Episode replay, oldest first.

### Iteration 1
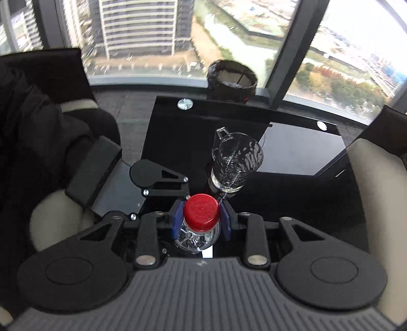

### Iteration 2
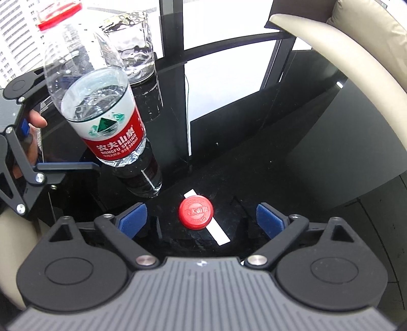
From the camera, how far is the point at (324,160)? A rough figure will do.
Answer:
216 mm
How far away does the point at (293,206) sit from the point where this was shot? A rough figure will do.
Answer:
188 mm
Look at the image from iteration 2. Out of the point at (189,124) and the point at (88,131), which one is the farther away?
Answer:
The point at (189,124)
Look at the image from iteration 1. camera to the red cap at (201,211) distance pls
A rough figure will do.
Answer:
130 mm
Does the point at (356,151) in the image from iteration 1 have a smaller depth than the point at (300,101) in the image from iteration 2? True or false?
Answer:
False
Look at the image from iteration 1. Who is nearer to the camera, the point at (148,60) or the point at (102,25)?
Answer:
The point at (102,25)
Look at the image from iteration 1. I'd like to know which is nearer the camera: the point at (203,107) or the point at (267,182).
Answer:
The point at (267,182)
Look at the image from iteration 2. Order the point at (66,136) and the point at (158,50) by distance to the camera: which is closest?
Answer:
The point at (66,136)
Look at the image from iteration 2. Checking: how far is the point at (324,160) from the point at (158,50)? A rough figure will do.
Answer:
338 mm
